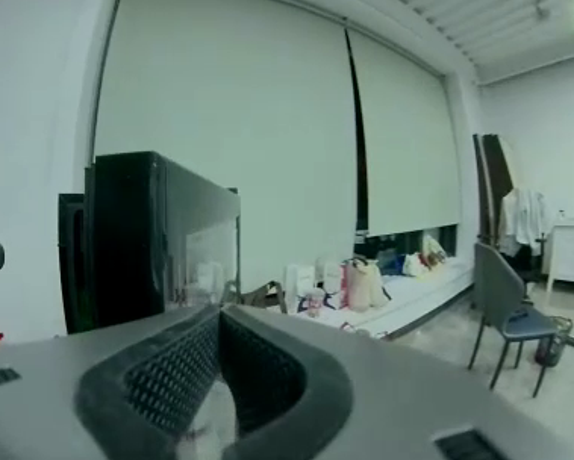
As far as I can tell, pixel column 323, row 87 is 1.50 m from the camera.
The z-distance from the camera to pixel column 190, row 87 is 1.02 m.
The segment joining pixel column 264, row 273 and pixel column 190, row 87 has a length of 1.18 m.
Seen from the camera, pixel column 237, row 144 lies at a depth of 1.21 m.
